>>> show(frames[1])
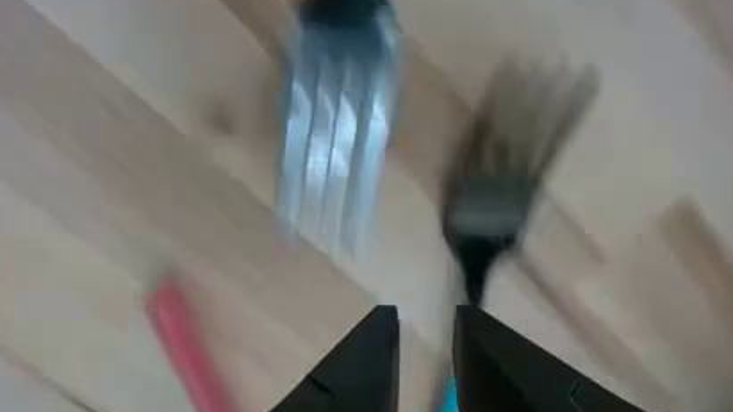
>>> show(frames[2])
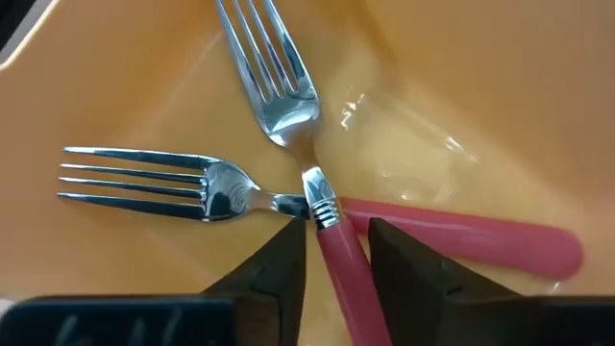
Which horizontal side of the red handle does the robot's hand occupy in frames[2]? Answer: left
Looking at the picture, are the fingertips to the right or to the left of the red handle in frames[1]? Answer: right
